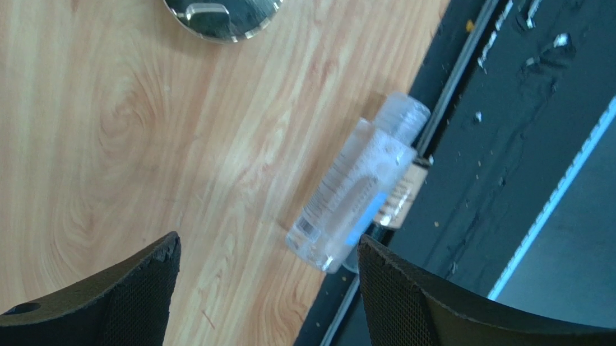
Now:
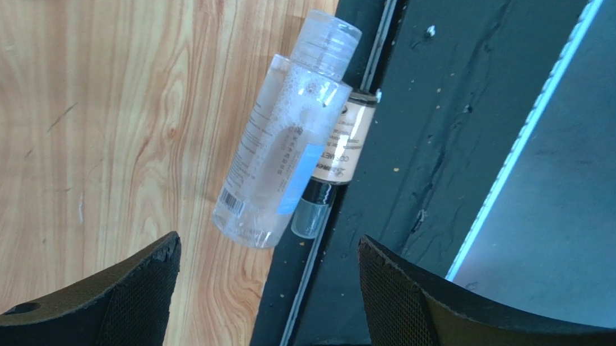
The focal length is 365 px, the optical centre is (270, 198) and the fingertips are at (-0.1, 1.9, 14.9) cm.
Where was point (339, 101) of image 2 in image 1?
[407, 161]
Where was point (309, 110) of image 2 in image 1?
[384, 165]
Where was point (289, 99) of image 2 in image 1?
[371, 154]
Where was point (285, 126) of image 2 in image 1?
[364, 175]
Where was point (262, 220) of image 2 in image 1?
[330, 247]
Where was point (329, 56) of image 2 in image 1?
[404, 126]
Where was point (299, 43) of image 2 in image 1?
[382, 113]
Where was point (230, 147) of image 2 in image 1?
[309, 186]
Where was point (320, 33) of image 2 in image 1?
[400, 108]
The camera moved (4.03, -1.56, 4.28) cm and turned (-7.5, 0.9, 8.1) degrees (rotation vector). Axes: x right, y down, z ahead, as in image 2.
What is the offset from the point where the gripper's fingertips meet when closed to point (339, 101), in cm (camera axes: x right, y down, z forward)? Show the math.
Same point in image 1: (407, 161)
Lens distortion: small
With the camera's turn undone = (407, 161) rotated by (7.5, -0.9, -8.1) degrees = (394, 93)
Parallax in x = 394 - 339 = 55 px
Pixels from centre = 394 - 270 = 124 px
Depth = (focal length * move right - pixels from centre * move ahead) / parallax = (365 * 4.03 - 124 * 4.28) / 55 = (1470.95 - 530.72) / 55 = 940.23 / 55 = 17.1 cm
Right of the camera = (x - centre x) * depth / focal length = (339 - 270) * 17.1 / 365 = 3.2 cm
Down from the camera = (y - centre y) * depth / focal length = (101 - 198) * 17.1 / 365 = -4.5 cm
From the fingertips = (right, down, depth) - fingertips = (3.2, -4.5, 17.1) - (-0.1, 1.9, 14.9) = (3.3, -6.4, 2.2) cm
Between the fingers? no
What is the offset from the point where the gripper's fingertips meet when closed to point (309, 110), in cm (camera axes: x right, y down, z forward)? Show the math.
Same point in image 1: (384, 165)
Lens distortion: small
With the camera's turn undone = (384, 165) rotated by (7.5, -0.9, -8.1) degrees = (371, 101)
Parallax in x = 371 - 309 = 62 px
Pixels from centre = 371 - 270 = 101 px
Depth = (focal length * move right - pixels from centre * move ahead) / parallax = (365 * 4.03 - 101 * 4.28) / 62 = (1470.95 - 432.28) / 62 = 1038.67 / 62 = 16.8 cm
Right of the camera = (x - centre x) * depth / focal length = (309 - 270) * 16.8 / 365 = 1.8 cm
Down from the camera = (y - centre y) * depth / focal length = (110 - 198) * 16.8 / 365 = -4.1 cm
From the fingertips = (right, down, depth) - fingertips = (1.8, -4.1, 16.8) - (-0.1, 1.9, 14.9) = (1.9, -6.0, 1.9) cm
Between the fingers? no
